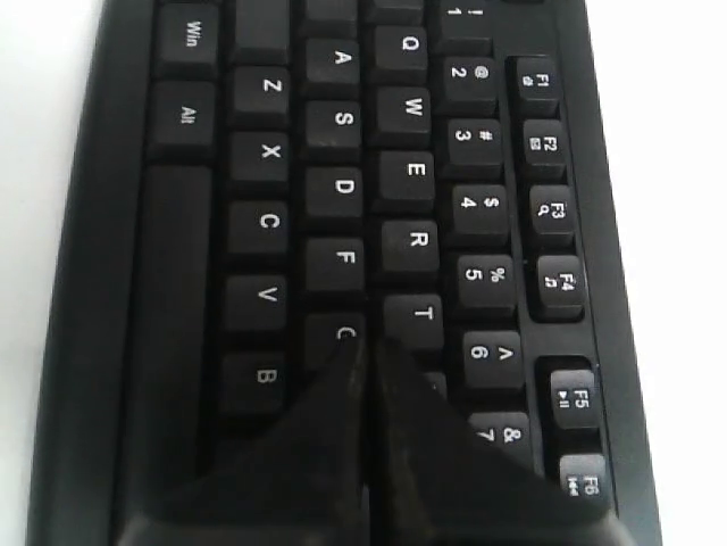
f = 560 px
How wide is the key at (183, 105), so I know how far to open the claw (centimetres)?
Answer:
1.6 centimetres
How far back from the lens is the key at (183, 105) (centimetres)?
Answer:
14.8 centimetres
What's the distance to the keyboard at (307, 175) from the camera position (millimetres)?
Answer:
145 millimetres
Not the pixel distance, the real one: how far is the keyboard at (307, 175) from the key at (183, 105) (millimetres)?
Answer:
38 millimetres
